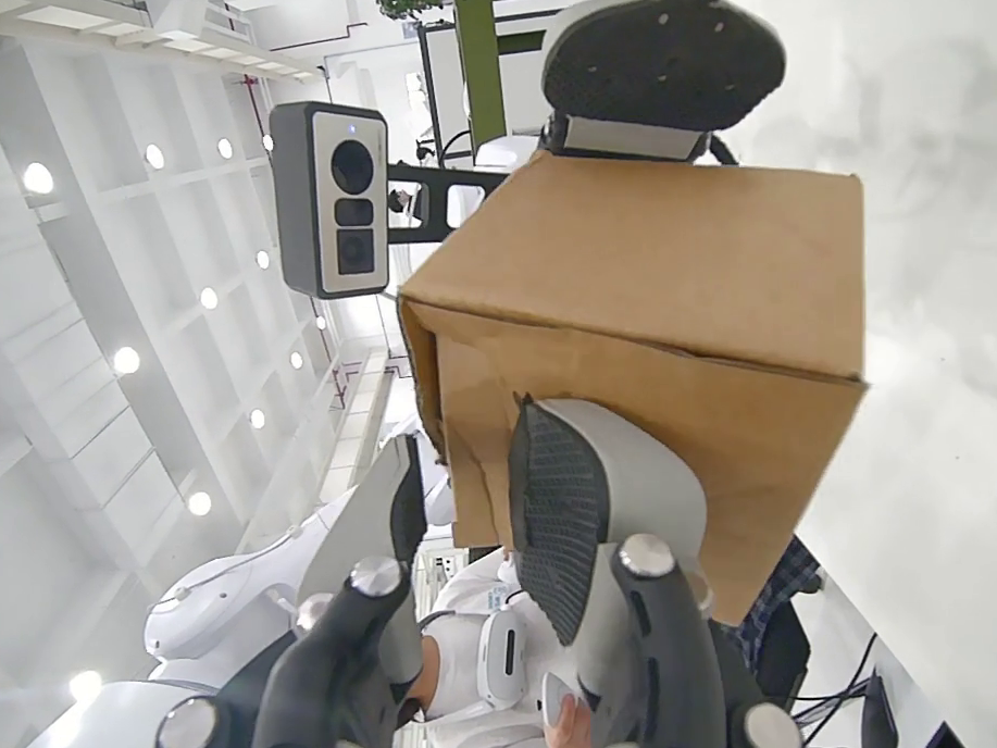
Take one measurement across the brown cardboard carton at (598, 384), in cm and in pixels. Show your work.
Actual size: about 9.2 cm
Edges: (415, 372), (856, 402)
Size in pixels = sqrt((856 - 415)^2 + (402 - 372)^2) = 442 px
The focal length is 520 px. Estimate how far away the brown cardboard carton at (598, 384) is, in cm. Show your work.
Distance = focal length * actual size / size in pixels = 520 * 9.2 / 442 = 10.8 cm
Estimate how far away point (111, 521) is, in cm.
384.2
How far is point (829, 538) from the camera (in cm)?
34.1
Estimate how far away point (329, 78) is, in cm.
579.0
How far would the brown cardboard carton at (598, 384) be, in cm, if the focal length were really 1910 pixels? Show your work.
Distance = focal length * actual size / size in pixels = 1910 * 9.2 / 442 = 39.8 cm
